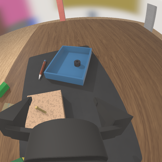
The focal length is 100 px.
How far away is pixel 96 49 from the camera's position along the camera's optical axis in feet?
1.494

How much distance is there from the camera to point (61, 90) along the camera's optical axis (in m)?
0.297

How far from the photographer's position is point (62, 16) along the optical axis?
2.133 meters

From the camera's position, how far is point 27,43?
0.542m

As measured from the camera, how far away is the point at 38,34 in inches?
24.97

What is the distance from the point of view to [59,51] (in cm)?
39.5

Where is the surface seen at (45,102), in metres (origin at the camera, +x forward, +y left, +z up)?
(0.235, 0.093, -0.058)

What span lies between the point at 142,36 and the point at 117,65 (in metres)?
0.538

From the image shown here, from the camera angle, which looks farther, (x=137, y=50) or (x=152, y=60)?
(x=137, y=50)

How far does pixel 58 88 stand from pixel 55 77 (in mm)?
40

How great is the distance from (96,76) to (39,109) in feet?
0.723

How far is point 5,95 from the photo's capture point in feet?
0.905

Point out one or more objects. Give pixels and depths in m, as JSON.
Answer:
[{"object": "gear", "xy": [77, 63], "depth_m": 0.352}, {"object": "bolt", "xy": [40, 109], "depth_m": 0.213}, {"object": "block", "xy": [2, 89], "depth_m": 0.267}, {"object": "pen", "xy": [42, 69], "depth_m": 0.351}, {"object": "tray", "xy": [68, 65], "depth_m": 0.368}]

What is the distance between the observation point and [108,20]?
2.806ft

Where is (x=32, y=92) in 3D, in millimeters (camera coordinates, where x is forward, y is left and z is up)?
(291, 164, -38)

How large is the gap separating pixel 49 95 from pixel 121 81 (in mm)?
248

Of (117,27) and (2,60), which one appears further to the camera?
(2,60)
